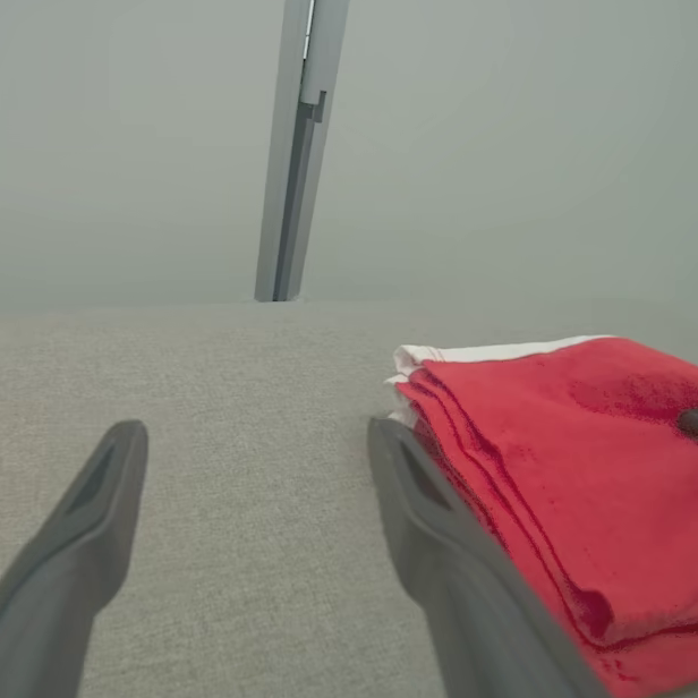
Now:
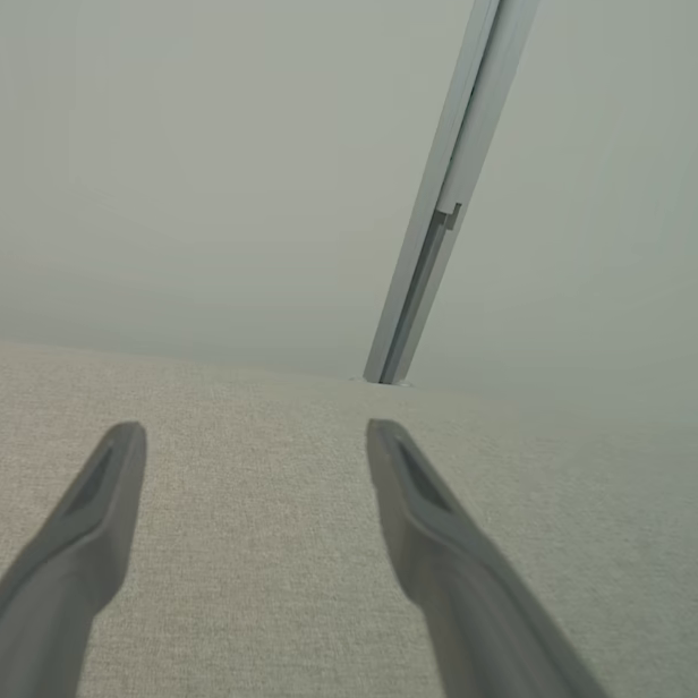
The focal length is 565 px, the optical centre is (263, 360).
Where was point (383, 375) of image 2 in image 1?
[277, 286]
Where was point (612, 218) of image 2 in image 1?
[488, 87]
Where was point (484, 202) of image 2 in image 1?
[353, 83]
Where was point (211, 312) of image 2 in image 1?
[70, 246]
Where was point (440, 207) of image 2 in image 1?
[304, 99]
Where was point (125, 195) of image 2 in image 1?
out of view
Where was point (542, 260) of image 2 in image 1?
[422, 142]
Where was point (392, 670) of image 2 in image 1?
[255, 636]
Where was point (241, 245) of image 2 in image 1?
[89, 163]
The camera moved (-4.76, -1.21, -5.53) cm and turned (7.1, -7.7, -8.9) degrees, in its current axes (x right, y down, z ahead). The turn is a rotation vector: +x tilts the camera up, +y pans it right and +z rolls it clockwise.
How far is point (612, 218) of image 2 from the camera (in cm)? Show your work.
Same point in image 1: (488, 87)
Lens distortion: small
Corrected for the turn = (488, 87) rotated by (-7.1, 7.7, 8.9) degrees = (604, 197)
Shift in y = 197 - 218 = -21 px
Pixels from centre = 197 - 360 = -163 px
Depth = (focal length * move down - pixels from centre * move ahead) / shift = (565 * (-1.21) - (-163) * (-5.53)) / (-21) = (-683.65 - 901.39) / (-21) = -1585.04 / (-21) = 75.5 cm
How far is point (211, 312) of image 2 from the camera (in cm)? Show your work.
Same point in image 1: (70, 246)
Lens distortion: small
Corrected for the turn = (70, 246) rotated by (-7.1, 7.7, 8.9) degrees = (168, 299)
Shift in x = 168 - 211 = -43 px
Pixels from centre = 168 - 263 = -95 px
Depth = (focal length * move right - pixels from centre * move ahead) / shift = (565 * (-4.76) - (-95) * (-5.53)) / (-43) = (-2689.4 - 525.35) / (-43) = -3214.75 / (-43) = 74.8 cm
